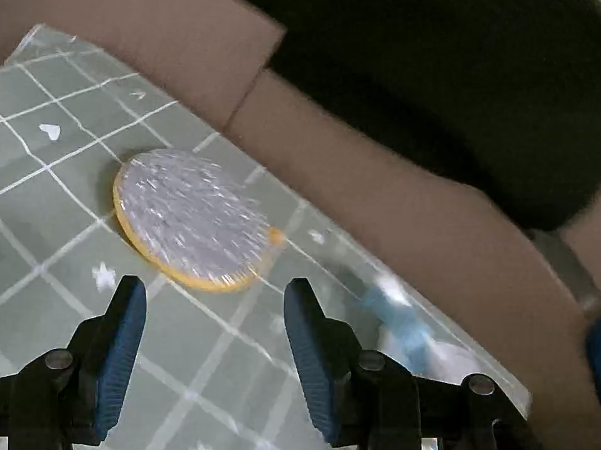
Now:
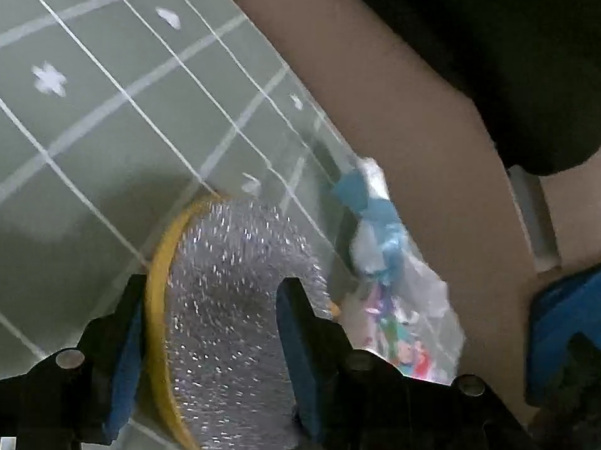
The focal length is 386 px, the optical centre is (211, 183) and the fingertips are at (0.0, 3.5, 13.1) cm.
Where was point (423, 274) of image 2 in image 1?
[446, 362]
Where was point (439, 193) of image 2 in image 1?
[467, 276]
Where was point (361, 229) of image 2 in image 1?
[381, 333]
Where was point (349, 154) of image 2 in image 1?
[375, 267]
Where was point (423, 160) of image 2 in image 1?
[445, 253]
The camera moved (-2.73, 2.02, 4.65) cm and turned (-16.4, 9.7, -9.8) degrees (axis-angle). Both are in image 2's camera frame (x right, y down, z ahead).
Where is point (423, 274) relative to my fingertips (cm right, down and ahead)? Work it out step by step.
Match in image 1: (446, 362)
Lens distortion: too large to triangulate
Depth ~ 22.0 cm
Right of the camera ~ 13.9 cm
Down from the camera ~ 5.9 cm
From the fingertips = (right, down, depth) - fingertips = (13.9, 5.9, 22.0) - (0.0, 3.5, 13.1) = (13.9, 2.4, 8.9) cm
Between the fingers? no
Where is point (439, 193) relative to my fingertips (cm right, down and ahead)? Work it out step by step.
Match in image 1: (467, 276)
Lens distortion: too large to triangulate
Depth ~ 29.6 cm
Right of the camera ~ 20.0 cm
Down from the camera ~ 0.9 cm
From the fingertips = (right, down, depth) - fingertips = (20.0, 0.9, 29.6) - (0.0, 3.5, 13.1) = (20.0, -2.6, 16.5) cm
Between the fingers? no
